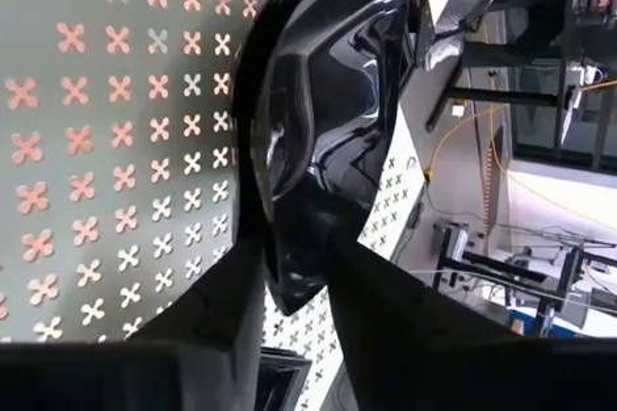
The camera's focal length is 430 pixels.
**Question:** is it lined up with the glossy black wavy-edged mini plate near (324, 122) within 1.2 centimeters or not
**Answer:** No

**Question:** Distance from the jaw tips to the glossy black wavy-edged mini plate near (324, 122) along the approach axis?
**Answer:** 1.9 centimeters

